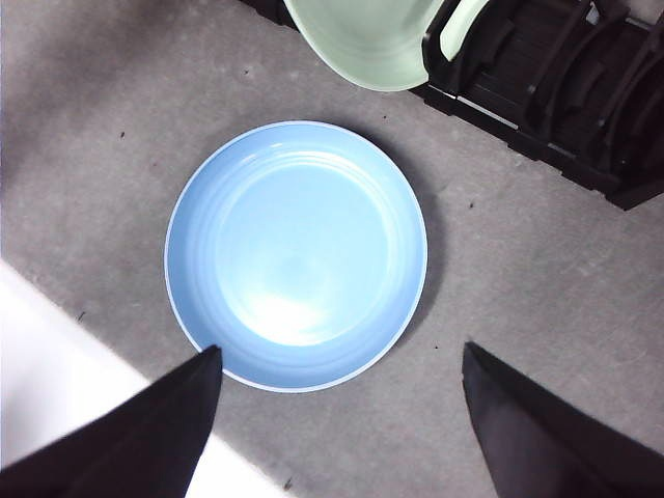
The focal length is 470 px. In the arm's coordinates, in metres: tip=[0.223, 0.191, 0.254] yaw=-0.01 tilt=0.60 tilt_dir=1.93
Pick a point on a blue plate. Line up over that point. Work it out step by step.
Blue plate: pixel (296, 253)
Where the gripper would land: (414, 344)
Gap right in the image ≈ -0.090 m
Gap up in the image ≈ 0.068 m
Image right, in the arm's axes = (cos(yaw), sin(yaw)) = (cos(-0.01), sin(-0.01)) = (1.000, -0.010)
Image up, in the arm's axes = (-sin(yaw), cos(yaw)) = (0.010, 1.000)
Move = gap right · image right + gap up · image up = -0.090 · (1.000, -0.010) + 0.068 · (0.010, 1.000) = (-0.089, 0.069) m
New position = tip + move = (0.223, 0.191) + (-0.089, 0.069) = (0.134, 0.260) m
Distance to move = √((-0.089)² + 0.069²) = 0.113 m
Lined up before the move (within 0.02 m)? 0.113 ≥ 0.02, so no
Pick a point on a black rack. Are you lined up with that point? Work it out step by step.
Black rack: pixel (556, 77)
Where the gripper would land: (414, 344)
Gap right in the image ≈ 0.101 m
Gap up in the image ≈ 0.179 m
Image right, in the arm's axes = (cos(yaw), sin(yaw)) = (cos(-0.01), sin(-0.01)) = (1.000, -0.010)
Image up, in the arm's axes = (-sin(yaw), cos(yaw)) = (0.010, 1.000)
Move = gap right · image right + gap up · image up = 0.101 · (1.000, -0.010) + 0.179 · (0.010, 1.000) = (0.103, 0.178) m
New position = tip + move = (0.223, 0.191) + (0.103, 0.178) = (0.326, 0.369) m
Distance to move = √(0.103² + 0.178²) = 0.206 m
Lined up (within 0.02 m)? 0.206 ≥ 0.02, so no
